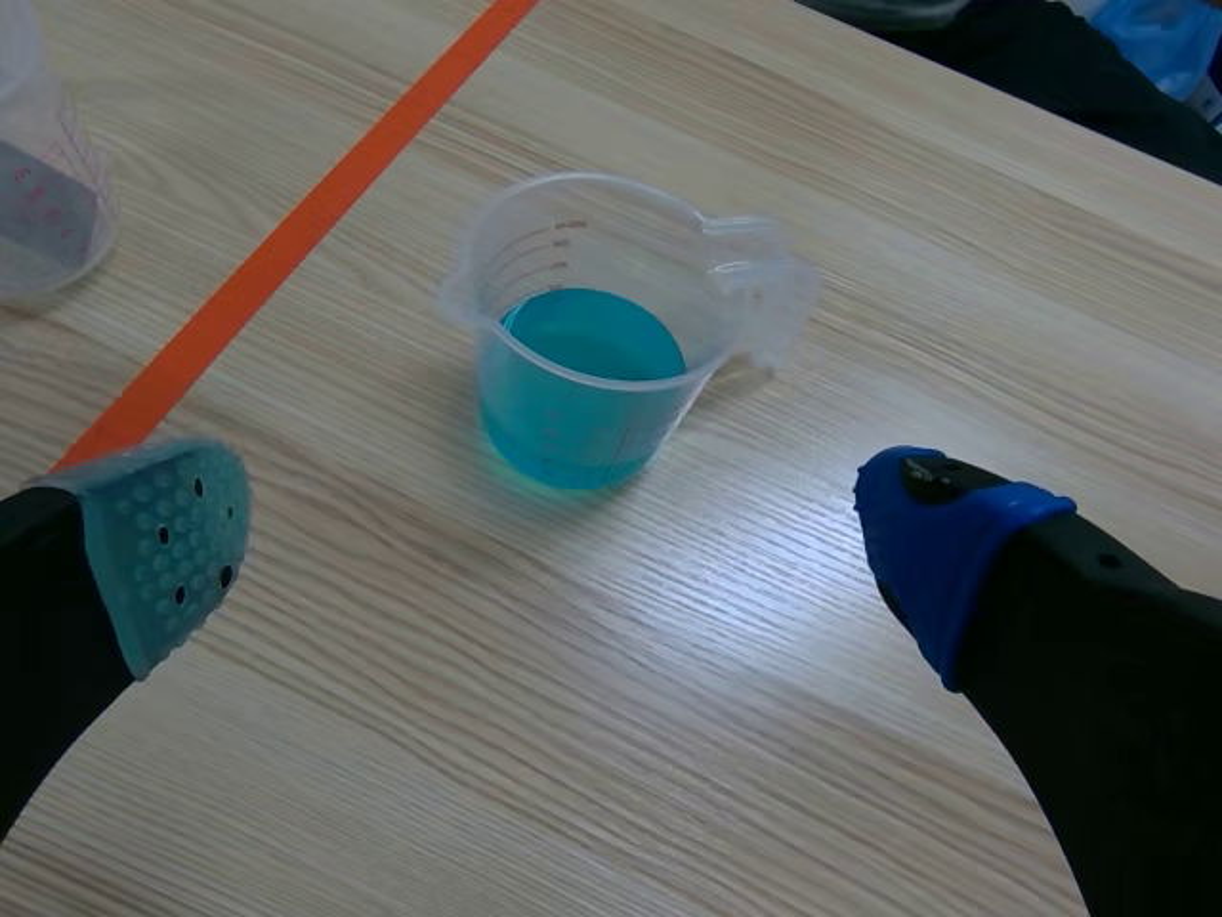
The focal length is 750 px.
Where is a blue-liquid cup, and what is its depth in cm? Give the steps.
Location: (594, 335)
Edge pixels: (480, 400), (717, 220)
Size in pixels = sqrt((717 - 480)^2 + (400 - 220)^2) = 298 px
True size: about 10.6 cm
Distance from the camera = focal length * true size / size in pixels = 750 * 10.6 / 298 = 26.7 cm
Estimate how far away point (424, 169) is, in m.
0.358
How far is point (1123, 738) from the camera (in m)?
0.069
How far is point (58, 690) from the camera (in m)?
0.079
